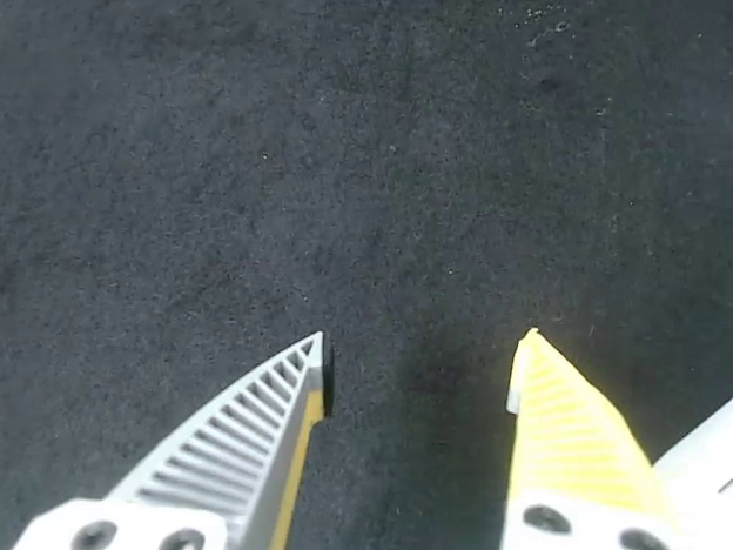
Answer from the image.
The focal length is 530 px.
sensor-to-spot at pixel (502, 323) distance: 6.6 inches.
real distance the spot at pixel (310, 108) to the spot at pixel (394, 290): 2.9 inches.
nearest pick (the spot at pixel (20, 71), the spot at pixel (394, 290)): The spot at pixel (394, 290).
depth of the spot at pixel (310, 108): 7.5 inches.
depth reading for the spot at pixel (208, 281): 7.0 inches.
